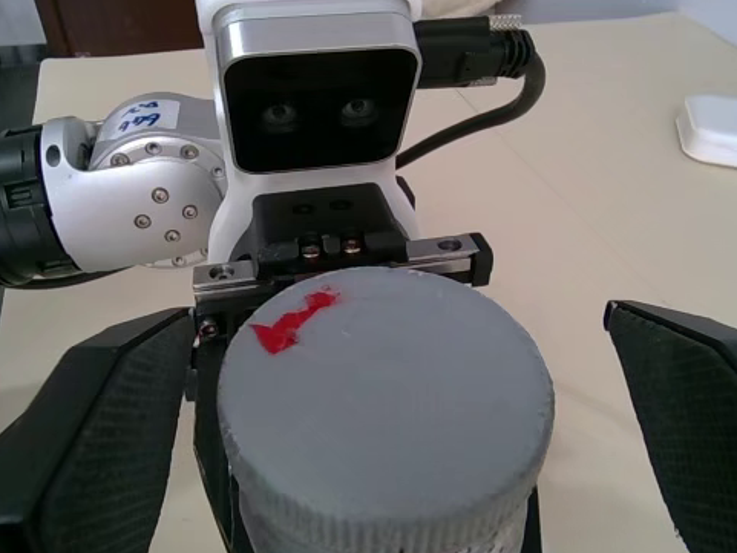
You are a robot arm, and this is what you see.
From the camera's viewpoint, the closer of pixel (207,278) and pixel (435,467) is pixel (435,467).
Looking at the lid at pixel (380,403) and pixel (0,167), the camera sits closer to the lid at pixel (380,403).
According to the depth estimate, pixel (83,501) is 6.2 cm from the camera.
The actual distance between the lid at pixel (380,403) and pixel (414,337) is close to 1.2 cm.
